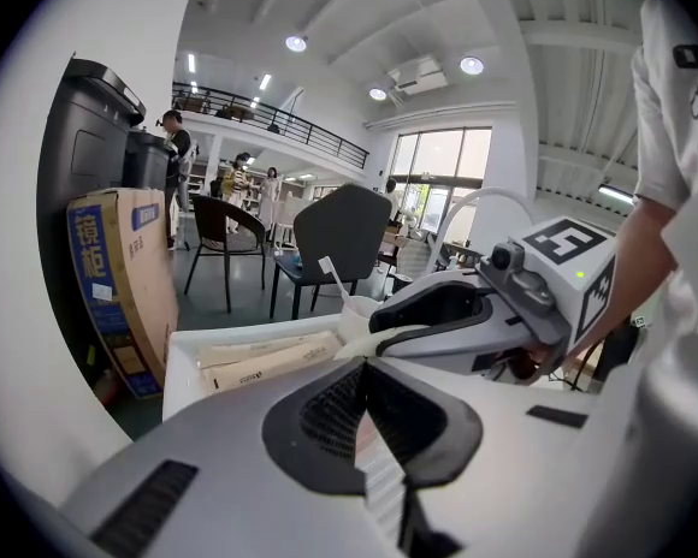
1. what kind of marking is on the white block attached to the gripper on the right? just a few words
black and white square markers
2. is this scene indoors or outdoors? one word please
indoors
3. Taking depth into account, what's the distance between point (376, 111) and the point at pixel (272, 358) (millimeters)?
roughly 7850mm
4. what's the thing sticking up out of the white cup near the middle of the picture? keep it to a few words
a white toothbrush
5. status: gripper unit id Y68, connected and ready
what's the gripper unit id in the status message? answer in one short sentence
the gripper unit id is Y68.
